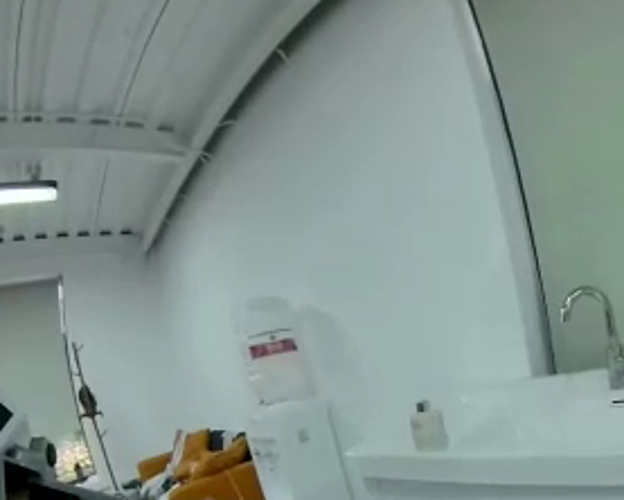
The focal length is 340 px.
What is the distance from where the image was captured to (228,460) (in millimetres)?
1879

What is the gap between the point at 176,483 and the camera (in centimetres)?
215.0

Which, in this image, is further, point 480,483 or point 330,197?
point 330,197

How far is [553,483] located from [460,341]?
0.70 metres

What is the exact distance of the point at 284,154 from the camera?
6.531ft

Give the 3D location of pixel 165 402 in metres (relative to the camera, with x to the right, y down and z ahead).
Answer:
(-1.742, 1.543, 3.787)

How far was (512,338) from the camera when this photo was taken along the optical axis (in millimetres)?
831

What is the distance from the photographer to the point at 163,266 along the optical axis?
13.532 feet

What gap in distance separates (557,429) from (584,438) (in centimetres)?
7.3

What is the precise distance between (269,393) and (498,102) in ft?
4.95

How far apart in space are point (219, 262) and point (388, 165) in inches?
65.42

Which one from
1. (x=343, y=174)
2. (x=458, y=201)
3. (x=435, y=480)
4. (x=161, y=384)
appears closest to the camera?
(x=435, y=480)

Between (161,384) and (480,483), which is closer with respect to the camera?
(480,483)

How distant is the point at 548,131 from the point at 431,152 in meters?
0.40

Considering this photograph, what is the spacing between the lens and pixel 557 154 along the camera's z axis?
94.8cm

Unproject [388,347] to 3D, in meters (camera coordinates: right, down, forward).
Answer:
(0.271, 0.357, 1.233)

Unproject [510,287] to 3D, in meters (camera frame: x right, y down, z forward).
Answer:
(0.547, 0.079, 0.863)

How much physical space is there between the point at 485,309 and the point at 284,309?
975mm

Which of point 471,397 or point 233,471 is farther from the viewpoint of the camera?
point 233,471

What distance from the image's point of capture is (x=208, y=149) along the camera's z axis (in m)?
3.01

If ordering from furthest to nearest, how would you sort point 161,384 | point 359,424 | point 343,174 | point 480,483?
point 161,384 > point 343,174 > point 359,424 > point 480,483

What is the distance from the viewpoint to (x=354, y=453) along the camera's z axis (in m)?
0.61

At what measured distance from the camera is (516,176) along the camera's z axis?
41.62 inches
